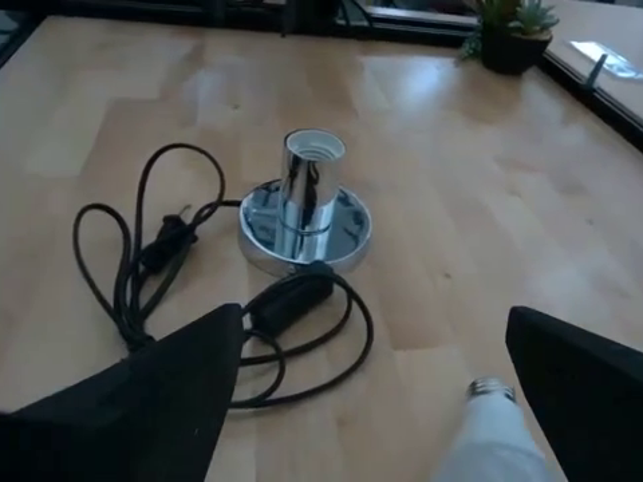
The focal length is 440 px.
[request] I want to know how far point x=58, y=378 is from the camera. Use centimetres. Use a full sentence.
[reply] The distance between the camera and point x=58, y=378 comes out to 23.1 cm.
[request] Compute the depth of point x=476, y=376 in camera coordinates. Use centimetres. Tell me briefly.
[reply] Point x=476, y=376 lies at roughly 25.7 cm from the camera.
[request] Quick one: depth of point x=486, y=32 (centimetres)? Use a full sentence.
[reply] In this image, the depth of point x=486, y=32 is roughly 62.1 cm.
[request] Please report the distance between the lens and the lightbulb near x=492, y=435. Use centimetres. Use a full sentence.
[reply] The picture puts the lightbulb near x=492, y=435 at a depth of 22.2 cm.
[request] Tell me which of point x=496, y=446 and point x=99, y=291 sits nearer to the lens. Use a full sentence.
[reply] Between point x=496, y=446 and point x=99, y=291, the one that comes first in depth is point x=496, y=446.
